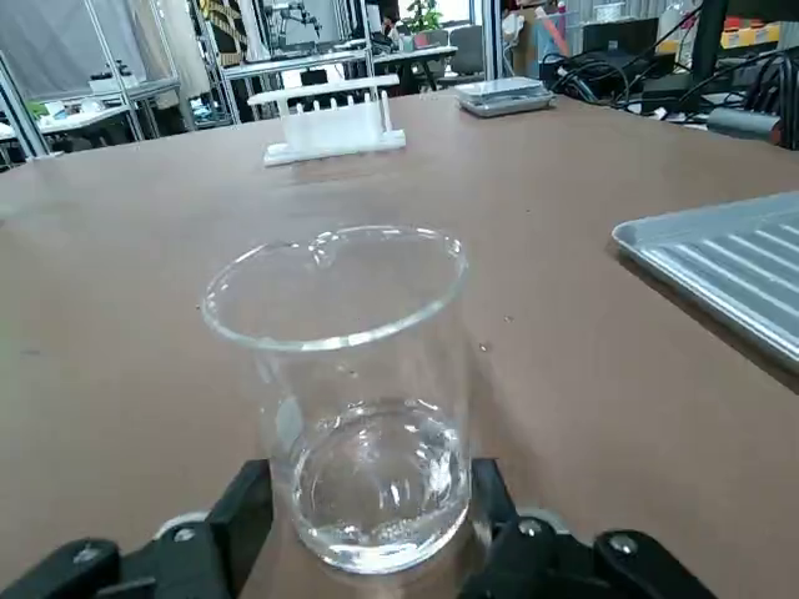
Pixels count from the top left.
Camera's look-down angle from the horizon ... 29°
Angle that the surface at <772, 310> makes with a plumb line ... 89°
